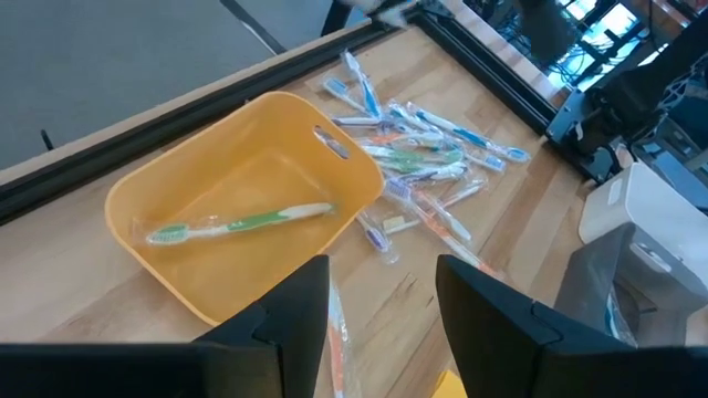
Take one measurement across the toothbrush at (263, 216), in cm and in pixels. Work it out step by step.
Actual span ≈ 17.3 cm
Opposite edges: (146, 239), (328, 204)
Span in pixels = √((328 - 146)² + (239 - 204)²) = 185 px
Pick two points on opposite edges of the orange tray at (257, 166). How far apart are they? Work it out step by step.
Actual span ≈ 21.3 cm
Opposite edges: (148, 269), (338, 129)
Span in pixels = √((338 - 148)² + (269 - 129)²) = 236 px
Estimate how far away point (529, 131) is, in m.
0.615
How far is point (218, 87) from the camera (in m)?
0.410
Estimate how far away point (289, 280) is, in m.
0.084
